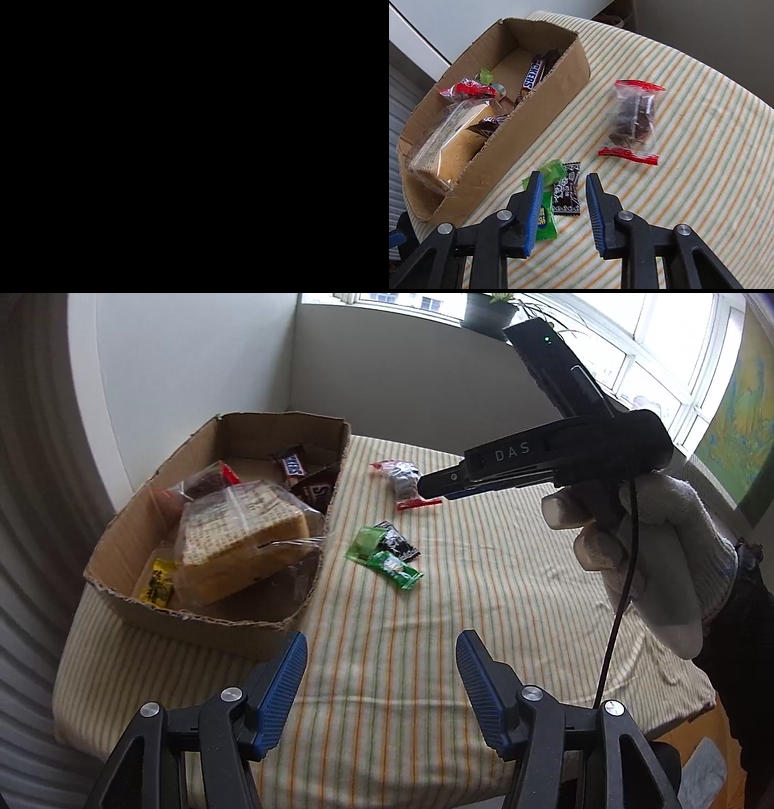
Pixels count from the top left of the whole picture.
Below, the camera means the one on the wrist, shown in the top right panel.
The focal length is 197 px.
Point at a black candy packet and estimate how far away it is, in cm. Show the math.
Location: (569, 194)
Edge pixels: (553, 189), (576, 189)
Apparent span = 576 - 553 = 23 px
Physical span ≈ 2.0 cm
Depth = focal length * physical span / apparent span = 197 * 2.0 / 23 = 17.1 cm
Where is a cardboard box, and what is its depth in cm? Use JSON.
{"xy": [561, 91], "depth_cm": 18.5}
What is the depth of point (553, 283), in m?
0.133
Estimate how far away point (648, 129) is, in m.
0.152
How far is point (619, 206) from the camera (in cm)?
8.4
